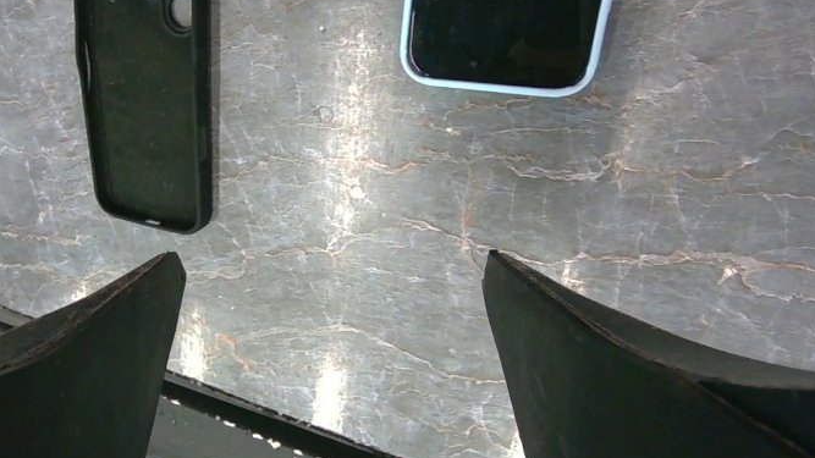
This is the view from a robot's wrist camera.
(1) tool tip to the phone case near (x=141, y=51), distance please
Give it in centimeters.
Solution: 18.9
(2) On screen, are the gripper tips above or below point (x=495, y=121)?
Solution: below
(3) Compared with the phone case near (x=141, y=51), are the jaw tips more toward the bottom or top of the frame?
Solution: bottom
